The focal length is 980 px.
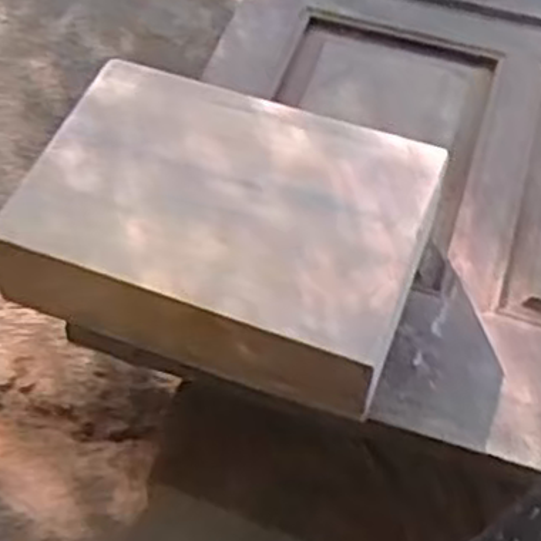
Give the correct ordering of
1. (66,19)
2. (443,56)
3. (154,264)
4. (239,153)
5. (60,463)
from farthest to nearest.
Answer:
(66,19), (443,56), (60,463), (239,153), (154,264)

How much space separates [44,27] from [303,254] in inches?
39.81

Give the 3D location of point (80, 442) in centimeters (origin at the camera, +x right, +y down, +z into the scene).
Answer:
(-24.7, 22.2, 127.1)

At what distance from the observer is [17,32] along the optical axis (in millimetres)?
1794

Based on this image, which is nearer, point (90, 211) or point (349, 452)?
point (90, 211)

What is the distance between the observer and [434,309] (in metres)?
1.12

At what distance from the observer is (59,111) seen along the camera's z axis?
65.93 inches

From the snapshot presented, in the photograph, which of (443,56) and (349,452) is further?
(443,56)

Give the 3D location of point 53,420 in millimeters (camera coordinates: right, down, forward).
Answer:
(-286, 198, 1289)

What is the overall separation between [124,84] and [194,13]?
714mm

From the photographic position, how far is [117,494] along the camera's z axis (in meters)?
1.23

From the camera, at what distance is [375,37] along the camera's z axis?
1431 millimetres

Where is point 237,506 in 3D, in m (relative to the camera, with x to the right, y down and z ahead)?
(-0.041, 0.288, 1.210)

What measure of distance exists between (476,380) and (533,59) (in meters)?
0.56

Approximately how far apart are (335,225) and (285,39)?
46.2 cm

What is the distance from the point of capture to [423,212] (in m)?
1.04

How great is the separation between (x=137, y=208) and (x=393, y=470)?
1.540 ft

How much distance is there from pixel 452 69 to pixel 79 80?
682 mm

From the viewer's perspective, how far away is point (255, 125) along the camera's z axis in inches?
44.33

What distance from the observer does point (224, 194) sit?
1065 millimetres

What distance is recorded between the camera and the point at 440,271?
1.17 m

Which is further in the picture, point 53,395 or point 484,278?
point 53,395

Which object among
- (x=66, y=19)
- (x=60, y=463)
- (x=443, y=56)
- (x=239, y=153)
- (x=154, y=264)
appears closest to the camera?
(x=154, y=264)
